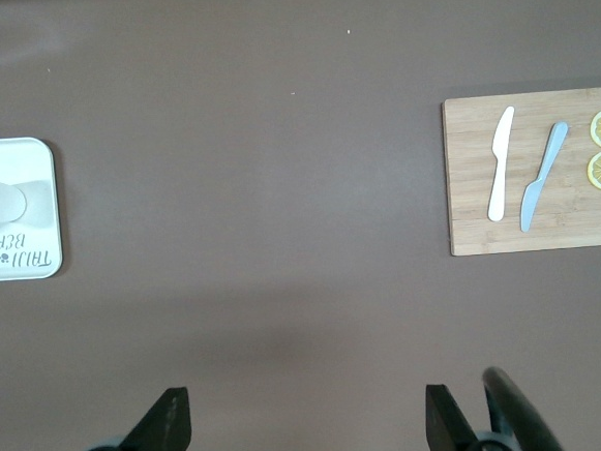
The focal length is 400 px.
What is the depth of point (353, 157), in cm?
62.2
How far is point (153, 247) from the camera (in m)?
0.63
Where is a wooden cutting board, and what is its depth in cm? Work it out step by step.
Location: (575, 215)
Endpoints: (550, 91), (562, 248)
Size in pixels = √((562 − 550)² + (248 − 91)²) = 157 px
Real size ≈ 24.0 cm
Distance = focal length × real size ÷ size in pixels = 400 × 24.0 ÷ 157 = 61.1 cm
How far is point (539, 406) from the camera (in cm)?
63.8
